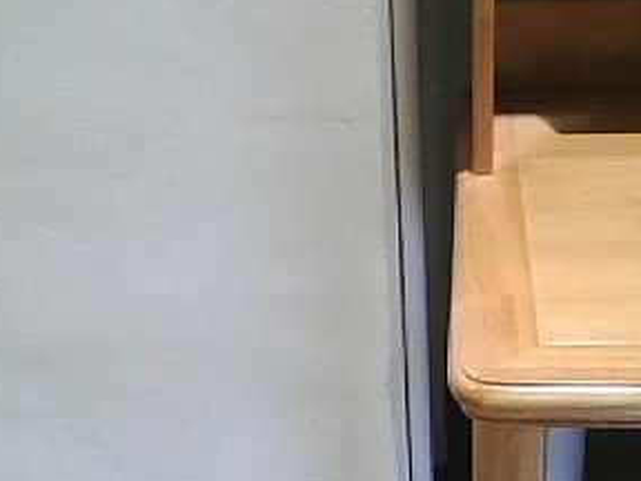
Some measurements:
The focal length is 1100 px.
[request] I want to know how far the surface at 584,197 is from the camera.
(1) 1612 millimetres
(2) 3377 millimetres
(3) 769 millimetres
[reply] (3) 769 millimetres
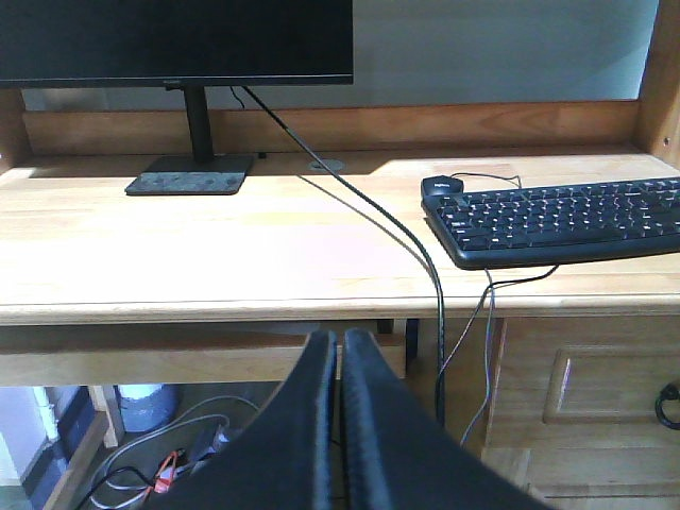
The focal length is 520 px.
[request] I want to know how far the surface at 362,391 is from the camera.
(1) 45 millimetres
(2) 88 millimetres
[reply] (2) 88 millimetres
